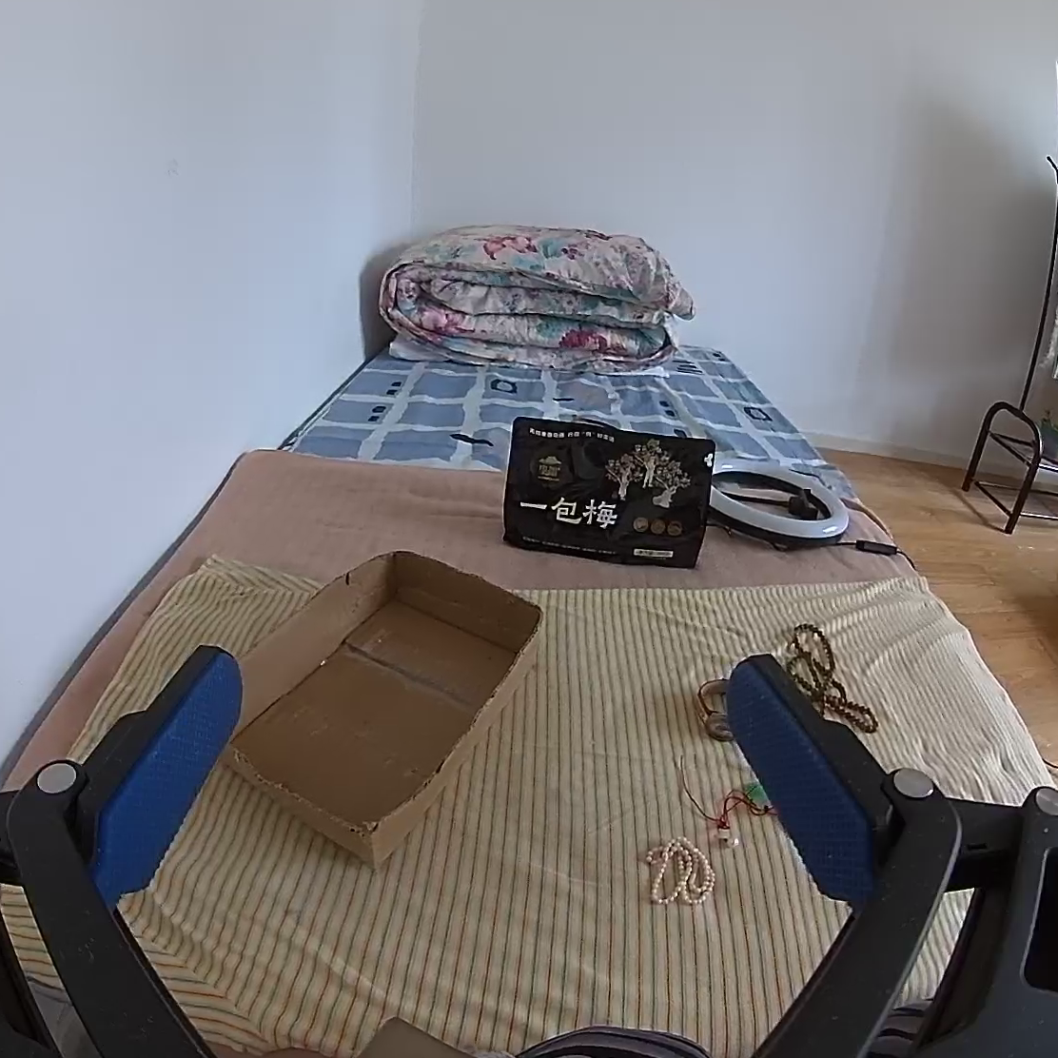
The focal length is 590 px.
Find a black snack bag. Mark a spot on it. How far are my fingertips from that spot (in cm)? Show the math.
Where the fingertips would meet: at (478, 641), depth ≈ 13.1 cm
Black snack bag: at (590, 491), depth ≈ 66.2 cm
Forward = object depth - fingertip depth = 66.2 - 13.1 = 53.1 cm
Right of the fingertips ≈ 12.7 cm
Down from the fingertips ≈ -3.1 cm
Total distance = √(forward² + right² + down²) = √(53.1² + 12.7² + (-3.1)²) = 54.7 cm
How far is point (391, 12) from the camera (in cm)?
112.6
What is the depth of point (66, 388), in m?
0.439
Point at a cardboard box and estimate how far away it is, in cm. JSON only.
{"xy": [368, 696], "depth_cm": 46.4}
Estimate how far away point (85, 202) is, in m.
0.406
